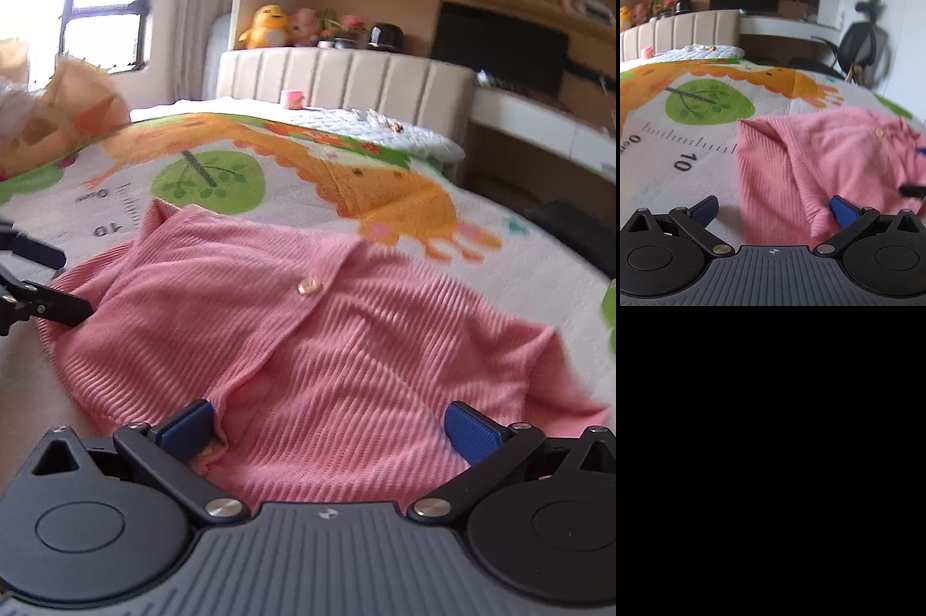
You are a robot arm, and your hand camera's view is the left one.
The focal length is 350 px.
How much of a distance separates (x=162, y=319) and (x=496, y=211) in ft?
1.523

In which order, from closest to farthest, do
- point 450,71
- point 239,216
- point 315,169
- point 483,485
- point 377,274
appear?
point 483,485
point 377,274
point 239,216
point 315,169
point 450,71

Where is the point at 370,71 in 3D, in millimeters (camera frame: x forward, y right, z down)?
(1313, 259, -1060)

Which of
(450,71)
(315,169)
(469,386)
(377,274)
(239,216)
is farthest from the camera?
(450,71)

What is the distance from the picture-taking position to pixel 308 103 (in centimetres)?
152.8

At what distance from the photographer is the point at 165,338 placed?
17.3cm

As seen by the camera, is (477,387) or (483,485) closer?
(483,485)

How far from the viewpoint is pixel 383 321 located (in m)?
0.172

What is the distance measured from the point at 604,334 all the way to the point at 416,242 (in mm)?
217

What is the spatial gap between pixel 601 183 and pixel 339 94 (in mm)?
1393

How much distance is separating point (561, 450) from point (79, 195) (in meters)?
0.523

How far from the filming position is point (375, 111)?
1387 mm

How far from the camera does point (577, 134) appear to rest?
0.989 m

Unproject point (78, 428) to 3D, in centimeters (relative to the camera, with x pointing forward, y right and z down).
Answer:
(15.0, -12.1, 6.1)

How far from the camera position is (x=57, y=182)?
0.398m

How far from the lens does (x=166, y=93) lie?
6.966 feet

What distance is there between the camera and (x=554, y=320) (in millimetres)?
263

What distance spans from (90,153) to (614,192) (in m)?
2.080

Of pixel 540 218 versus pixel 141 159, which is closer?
pixel 141 159

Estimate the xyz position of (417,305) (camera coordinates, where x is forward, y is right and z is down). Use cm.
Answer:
(18.0, 5.7, -0.2)

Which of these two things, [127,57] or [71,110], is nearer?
[71,110]

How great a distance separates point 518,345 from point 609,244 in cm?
104.4

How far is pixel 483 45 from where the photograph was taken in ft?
4.117
